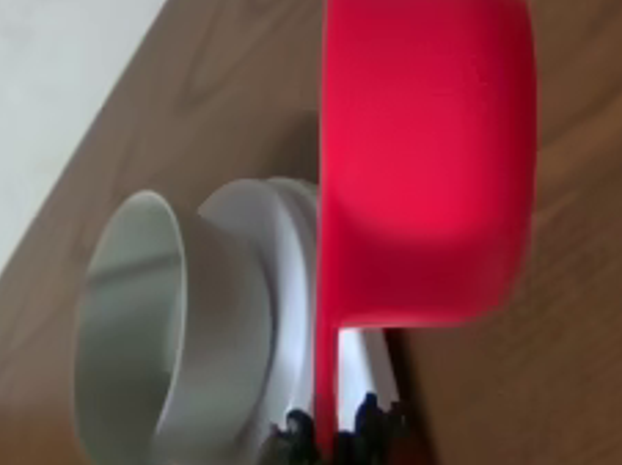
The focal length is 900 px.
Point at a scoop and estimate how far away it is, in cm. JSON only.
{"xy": [427, 50], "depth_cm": 9.9}
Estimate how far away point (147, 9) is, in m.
0.659
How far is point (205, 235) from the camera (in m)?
0.357
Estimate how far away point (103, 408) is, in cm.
40.4
